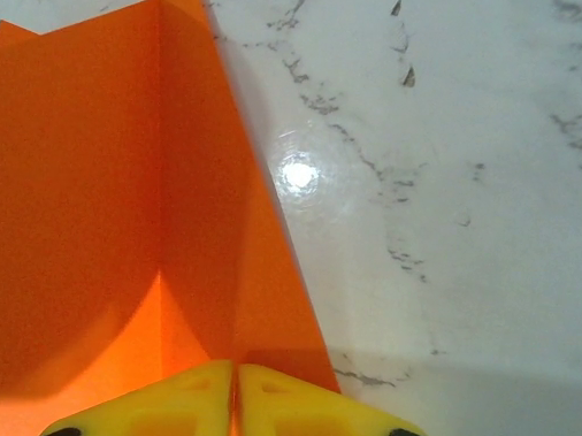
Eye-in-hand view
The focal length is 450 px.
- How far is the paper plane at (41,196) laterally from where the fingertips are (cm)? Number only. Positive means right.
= -3.5
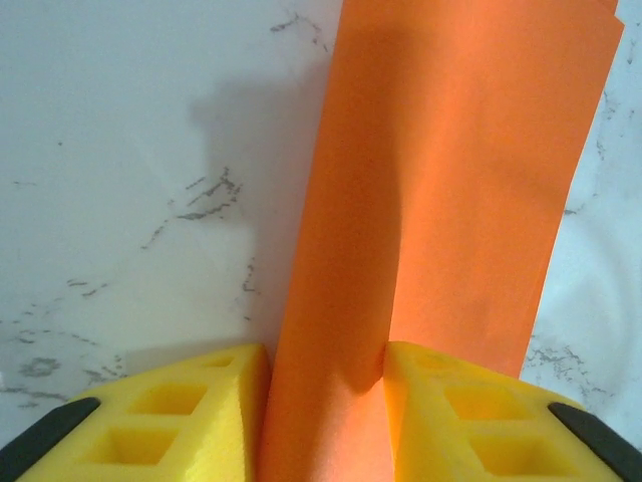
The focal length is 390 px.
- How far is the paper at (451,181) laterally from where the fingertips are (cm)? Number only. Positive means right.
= 3.2
